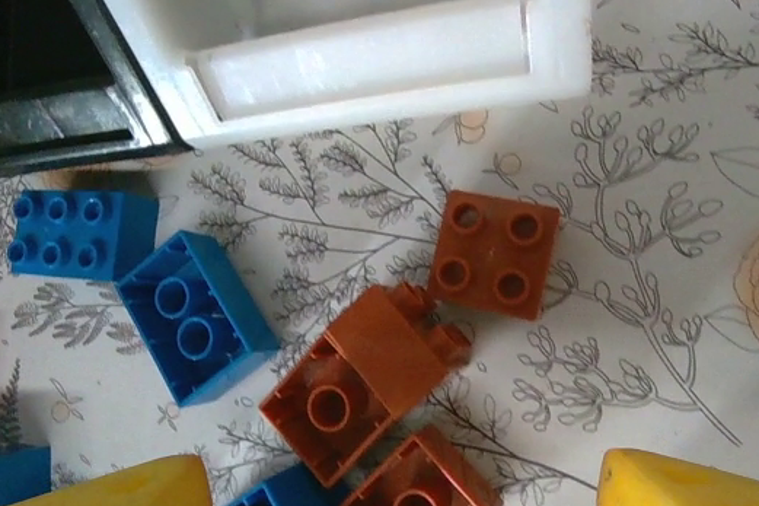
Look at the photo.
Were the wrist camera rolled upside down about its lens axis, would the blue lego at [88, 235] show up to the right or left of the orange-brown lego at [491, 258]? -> right
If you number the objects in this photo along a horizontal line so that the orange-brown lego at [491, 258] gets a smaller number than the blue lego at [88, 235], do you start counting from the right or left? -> right
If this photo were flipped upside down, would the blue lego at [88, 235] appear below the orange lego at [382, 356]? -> yes
